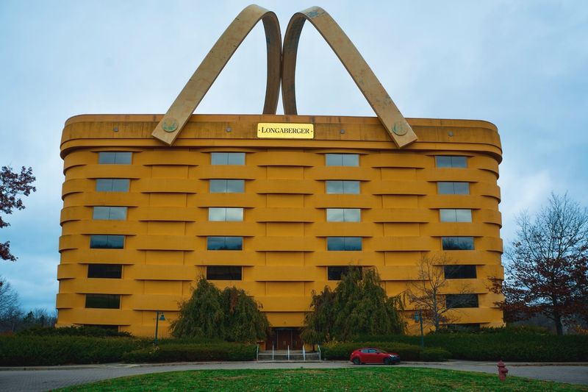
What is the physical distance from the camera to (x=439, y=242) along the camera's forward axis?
4381cm

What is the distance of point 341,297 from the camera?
37.6m

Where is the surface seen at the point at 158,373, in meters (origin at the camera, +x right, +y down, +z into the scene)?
(-6.29, 8.25, 22.45)

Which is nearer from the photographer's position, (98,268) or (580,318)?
(580,318)

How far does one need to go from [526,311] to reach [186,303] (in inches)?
994

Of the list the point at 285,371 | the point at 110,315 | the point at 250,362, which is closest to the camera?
the point at 285,371

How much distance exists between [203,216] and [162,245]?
4311 millimetres

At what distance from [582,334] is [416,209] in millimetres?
15939

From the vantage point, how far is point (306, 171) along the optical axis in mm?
44312

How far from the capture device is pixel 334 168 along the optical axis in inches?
1743

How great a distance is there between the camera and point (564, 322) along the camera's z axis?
37.3 meters

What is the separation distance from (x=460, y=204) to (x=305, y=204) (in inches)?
562

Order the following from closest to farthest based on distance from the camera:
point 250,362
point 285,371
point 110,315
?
1. point 285,371
2. point 250,362
3. point 110,315

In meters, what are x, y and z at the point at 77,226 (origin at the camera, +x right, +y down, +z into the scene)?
(-19.30, 2.75, 43.16)

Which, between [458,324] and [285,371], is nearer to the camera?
[285,371]

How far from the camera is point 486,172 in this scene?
45906 millimetres

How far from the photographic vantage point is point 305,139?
44094 mm

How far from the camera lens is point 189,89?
4341cm

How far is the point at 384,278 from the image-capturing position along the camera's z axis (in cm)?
4247

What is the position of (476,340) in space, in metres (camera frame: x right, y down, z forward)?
(12.70, 10.07, 33.66)

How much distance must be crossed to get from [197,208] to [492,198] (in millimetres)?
27550

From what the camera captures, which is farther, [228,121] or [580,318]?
[228,121]

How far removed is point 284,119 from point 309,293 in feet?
52.2
